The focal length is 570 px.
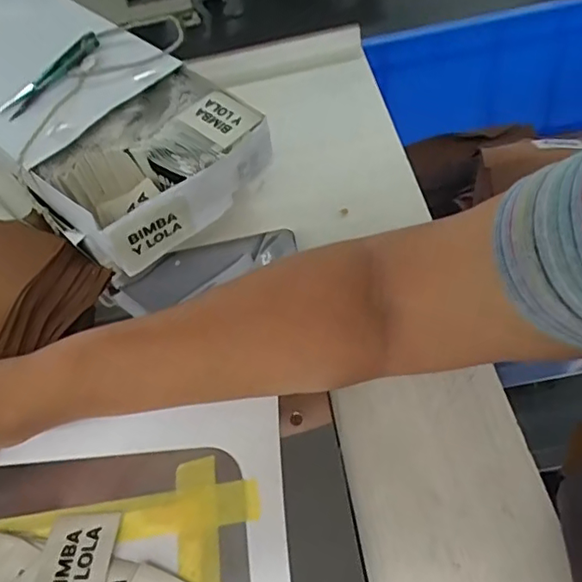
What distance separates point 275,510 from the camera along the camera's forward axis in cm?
32.9

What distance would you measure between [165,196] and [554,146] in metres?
0.50

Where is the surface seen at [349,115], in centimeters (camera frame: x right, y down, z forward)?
(5.4, -16.1, 52.0)

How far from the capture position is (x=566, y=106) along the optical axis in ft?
2.76

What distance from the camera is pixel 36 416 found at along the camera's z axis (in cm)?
30.7

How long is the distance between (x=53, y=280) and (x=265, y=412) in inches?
7.52

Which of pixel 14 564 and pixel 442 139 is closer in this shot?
pixel 14 564

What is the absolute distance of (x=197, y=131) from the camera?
0.44m

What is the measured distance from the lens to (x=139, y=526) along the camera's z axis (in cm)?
33.4

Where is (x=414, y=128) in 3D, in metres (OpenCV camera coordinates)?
(0.206, -0.271, 0.946)

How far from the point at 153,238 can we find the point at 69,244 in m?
0.08

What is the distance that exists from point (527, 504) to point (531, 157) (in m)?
0.47

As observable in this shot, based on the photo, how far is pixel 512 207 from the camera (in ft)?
0.90

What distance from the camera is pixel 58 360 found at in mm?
311

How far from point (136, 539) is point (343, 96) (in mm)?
415

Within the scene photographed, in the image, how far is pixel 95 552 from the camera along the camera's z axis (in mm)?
322

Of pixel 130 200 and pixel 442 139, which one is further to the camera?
pixel 442 139

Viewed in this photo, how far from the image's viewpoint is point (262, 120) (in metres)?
0.43

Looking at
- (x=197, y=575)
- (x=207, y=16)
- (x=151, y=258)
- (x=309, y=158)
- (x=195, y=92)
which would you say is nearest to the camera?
(x=197, y=575)

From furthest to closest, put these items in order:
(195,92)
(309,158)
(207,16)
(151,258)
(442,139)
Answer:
(207,16) > (442,139) > (309,158) > (195,92) > (151,258)

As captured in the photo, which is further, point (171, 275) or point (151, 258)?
point (171, 275)

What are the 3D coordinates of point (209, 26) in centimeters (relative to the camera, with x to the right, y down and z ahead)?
(-37.9, -123.5, 264.3)

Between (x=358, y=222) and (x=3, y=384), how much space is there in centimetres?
30.5
